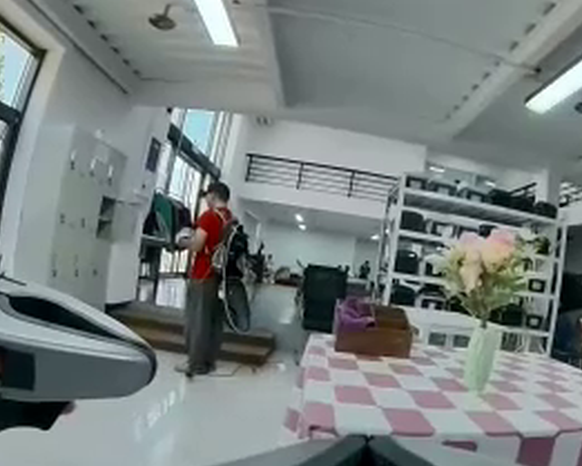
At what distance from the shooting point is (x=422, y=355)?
810 millimetres

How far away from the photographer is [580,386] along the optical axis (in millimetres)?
540

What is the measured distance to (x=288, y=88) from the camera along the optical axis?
3.70 meters

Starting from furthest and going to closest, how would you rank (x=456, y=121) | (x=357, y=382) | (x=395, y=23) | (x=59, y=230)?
(x=456, y=121) → (x=59, y=230) → (x=395, y=23) → (x=357, y=382)

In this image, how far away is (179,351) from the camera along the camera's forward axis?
3.12 meters

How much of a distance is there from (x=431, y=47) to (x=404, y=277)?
2.04m

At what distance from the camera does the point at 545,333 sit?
9.073ft

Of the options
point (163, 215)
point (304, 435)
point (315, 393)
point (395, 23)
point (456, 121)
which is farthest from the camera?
point (163, 215)

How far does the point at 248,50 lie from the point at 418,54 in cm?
156.4

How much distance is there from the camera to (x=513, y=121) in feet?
10.11

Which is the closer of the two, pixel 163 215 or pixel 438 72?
pixel 438 72

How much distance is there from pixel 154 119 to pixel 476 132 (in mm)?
4293

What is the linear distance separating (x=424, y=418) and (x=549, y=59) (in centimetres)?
293.0

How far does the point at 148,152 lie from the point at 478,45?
425.1cm

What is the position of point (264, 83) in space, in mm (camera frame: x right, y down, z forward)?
(-346, -1706, 3823)

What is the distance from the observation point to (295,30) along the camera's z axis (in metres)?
2.69

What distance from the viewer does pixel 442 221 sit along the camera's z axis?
3.12 metres

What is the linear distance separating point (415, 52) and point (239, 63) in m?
1.75

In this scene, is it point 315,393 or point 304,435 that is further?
point 315,393

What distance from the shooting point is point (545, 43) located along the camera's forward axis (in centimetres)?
170.3

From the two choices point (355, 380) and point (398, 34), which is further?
point (398, 34)

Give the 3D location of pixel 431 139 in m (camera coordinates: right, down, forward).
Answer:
(1.569, -1.117, 3.609)

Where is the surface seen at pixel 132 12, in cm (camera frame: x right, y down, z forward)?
(-146.0, -193.2, 273.0)
